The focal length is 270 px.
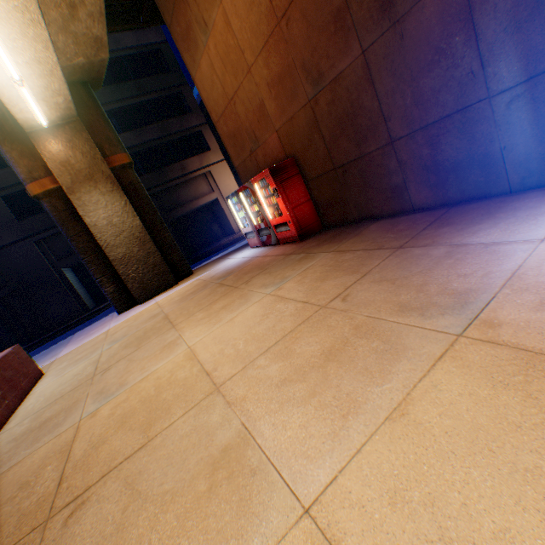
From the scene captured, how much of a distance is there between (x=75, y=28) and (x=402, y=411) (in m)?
9.79

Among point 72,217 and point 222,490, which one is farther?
point 72,217

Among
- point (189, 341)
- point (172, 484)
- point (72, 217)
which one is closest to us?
point (172, 484)

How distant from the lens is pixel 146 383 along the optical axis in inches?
139

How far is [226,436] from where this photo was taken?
80.7 inches

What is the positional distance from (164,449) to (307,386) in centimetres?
128

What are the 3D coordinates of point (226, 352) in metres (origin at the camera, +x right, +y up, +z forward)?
(-0.55, -0.97, 3.31)

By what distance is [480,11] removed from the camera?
3197mm

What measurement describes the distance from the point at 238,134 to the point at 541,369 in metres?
9.00

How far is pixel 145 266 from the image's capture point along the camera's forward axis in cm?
972

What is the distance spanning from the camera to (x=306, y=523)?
51.1 inches

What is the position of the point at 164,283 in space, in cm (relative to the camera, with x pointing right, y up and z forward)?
(-397, -42, 1003)

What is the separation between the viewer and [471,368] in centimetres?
165

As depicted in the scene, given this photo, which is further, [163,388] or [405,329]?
[163,388]

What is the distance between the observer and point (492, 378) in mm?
1536

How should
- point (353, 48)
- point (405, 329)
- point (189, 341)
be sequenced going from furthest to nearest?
1. point (353, 48)
2. point (189, 341)
3. point (405, 329)

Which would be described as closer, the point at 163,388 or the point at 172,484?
the point at 172,484

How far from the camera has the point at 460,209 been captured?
4.18 metres

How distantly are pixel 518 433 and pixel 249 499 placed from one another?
1397mm

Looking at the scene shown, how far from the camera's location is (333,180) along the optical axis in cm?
638

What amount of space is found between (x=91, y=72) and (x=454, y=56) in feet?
32.6

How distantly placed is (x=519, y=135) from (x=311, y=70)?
3786 mm

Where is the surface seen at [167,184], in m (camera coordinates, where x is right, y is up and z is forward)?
(-7.91, 6.63, 20.50)
